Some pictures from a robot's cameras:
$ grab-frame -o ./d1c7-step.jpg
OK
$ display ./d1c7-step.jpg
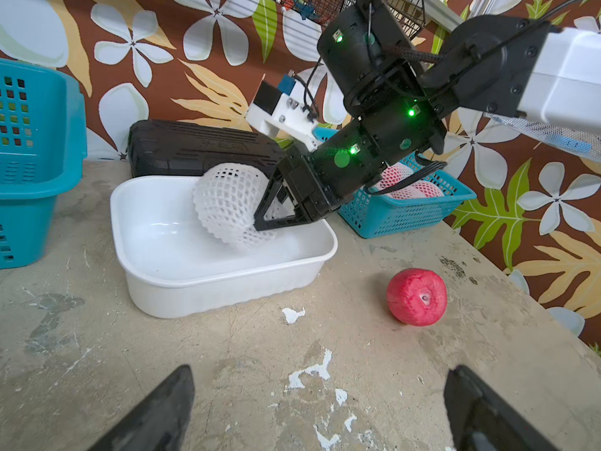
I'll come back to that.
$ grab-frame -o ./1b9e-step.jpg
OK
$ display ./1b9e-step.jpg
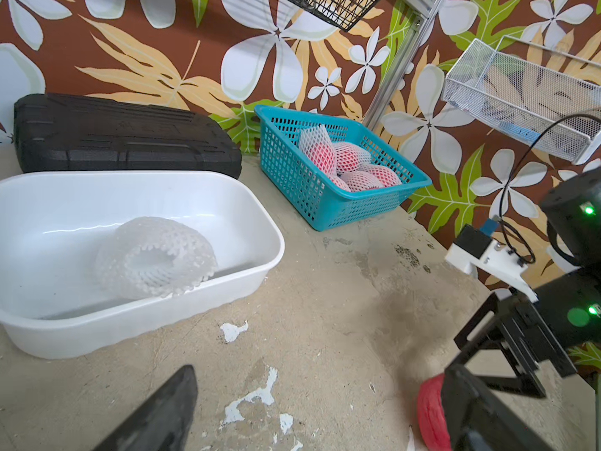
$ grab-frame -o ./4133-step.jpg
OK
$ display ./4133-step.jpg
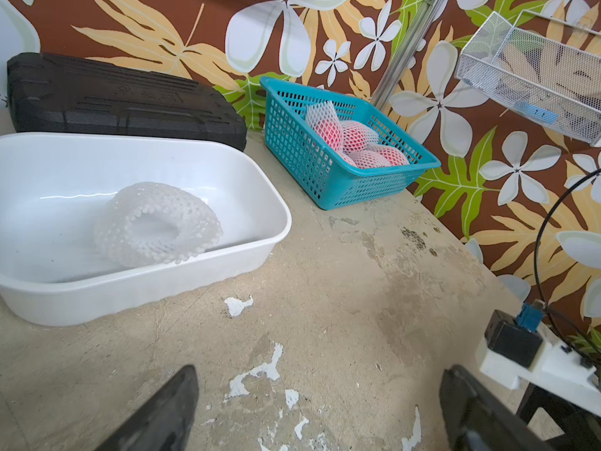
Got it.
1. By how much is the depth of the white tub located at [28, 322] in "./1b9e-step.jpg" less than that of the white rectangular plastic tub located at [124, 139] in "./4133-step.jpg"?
11.2 centimetres
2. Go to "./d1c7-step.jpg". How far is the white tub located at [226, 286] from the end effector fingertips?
20.8 centimetres
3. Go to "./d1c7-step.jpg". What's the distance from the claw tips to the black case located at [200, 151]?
40.1 centimetres
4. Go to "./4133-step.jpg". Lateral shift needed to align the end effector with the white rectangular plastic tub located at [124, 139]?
left 20.2 centimetres
